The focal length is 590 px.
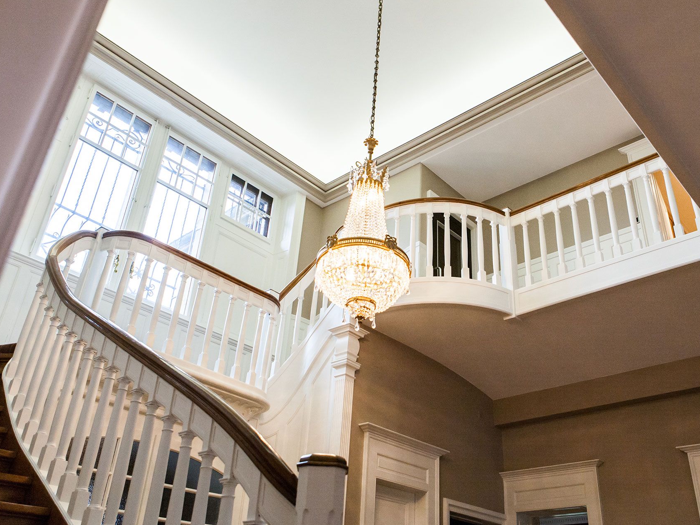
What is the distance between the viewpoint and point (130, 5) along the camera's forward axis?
6.85 m

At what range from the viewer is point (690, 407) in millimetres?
5548

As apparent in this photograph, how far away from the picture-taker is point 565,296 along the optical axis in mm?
4843

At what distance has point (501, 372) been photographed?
20.1 feet

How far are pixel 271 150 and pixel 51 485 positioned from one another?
629cm

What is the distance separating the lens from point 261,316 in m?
5.22

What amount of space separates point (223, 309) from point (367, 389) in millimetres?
3002

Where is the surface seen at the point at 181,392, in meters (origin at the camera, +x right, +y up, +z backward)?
(-0.65, -0.51, -2.27)

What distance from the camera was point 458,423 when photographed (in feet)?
19.9

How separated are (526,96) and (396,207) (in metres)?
2.77

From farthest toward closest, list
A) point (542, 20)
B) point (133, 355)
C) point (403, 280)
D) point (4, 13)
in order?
point (542, 20) > point (403, 280) > point (133, 355) > point (4, 13)

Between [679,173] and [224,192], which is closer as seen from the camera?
[679,173]

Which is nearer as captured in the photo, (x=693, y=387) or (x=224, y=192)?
(x=693, y=387)

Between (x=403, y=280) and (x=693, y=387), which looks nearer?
(x=403, y=280)

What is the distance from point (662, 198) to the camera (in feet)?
18.3

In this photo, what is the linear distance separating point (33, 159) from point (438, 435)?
5641 millimetres

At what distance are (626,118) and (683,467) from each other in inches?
159

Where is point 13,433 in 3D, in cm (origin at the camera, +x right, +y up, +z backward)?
(-188, -96, -324)

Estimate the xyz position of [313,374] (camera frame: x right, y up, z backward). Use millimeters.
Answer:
(-323, -996, -5224)

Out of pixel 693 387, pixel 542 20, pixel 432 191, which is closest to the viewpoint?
pixel 693 387

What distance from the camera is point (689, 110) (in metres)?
2.38

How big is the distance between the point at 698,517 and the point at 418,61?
5627 millimetres

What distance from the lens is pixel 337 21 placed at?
272 inches
